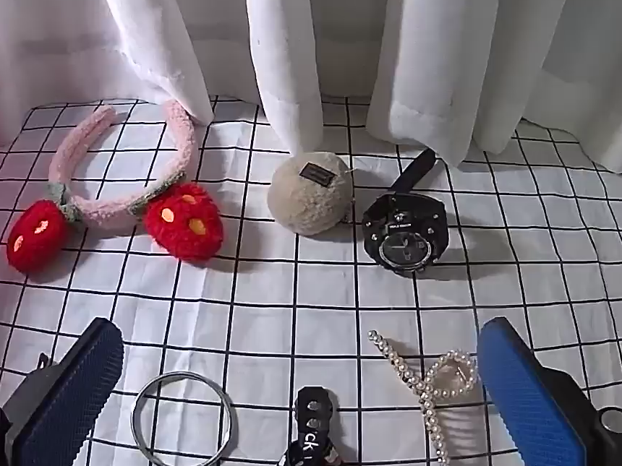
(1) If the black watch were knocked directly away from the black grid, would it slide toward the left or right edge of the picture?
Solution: left
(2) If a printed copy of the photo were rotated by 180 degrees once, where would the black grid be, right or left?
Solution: left
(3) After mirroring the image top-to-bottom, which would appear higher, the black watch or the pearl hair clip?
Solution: the pearl hair clip
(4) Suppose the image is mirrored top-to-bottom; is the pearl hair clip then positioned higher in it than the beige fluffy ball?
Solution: yes
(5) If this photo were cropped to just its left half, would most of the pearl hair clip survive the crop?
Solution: no
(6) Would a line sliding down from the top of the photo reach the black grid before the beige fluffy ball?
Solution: no
